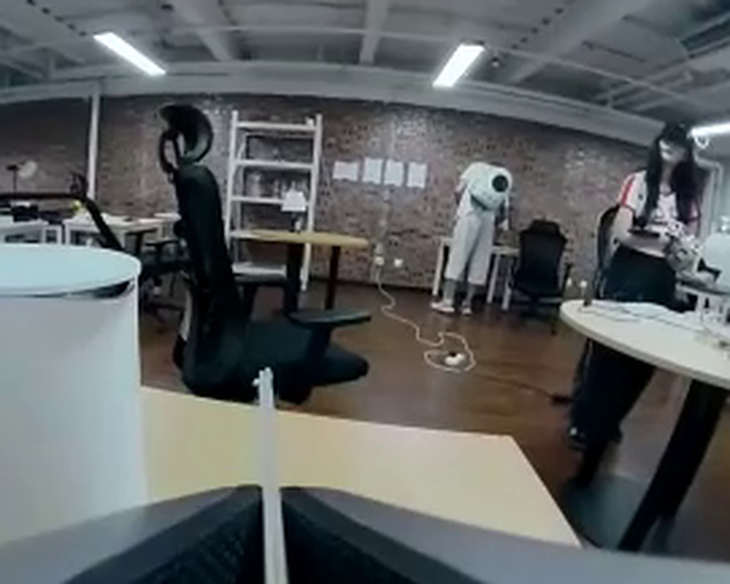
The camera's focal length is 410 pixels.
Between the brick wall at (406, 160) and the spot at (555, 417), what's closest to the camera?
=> the spot at (555, 417)
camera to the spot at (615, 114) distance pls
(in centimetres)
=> 470.4 centimetres
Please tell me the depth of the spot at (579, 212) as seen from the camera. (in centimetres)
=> 494.0 centimetres
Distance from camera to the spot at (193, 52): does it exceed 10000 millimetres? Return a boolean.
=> false
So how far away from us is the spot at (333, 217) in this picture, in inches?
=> 180.9 inches
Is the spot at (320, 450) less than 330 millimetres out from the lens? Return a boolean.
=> false
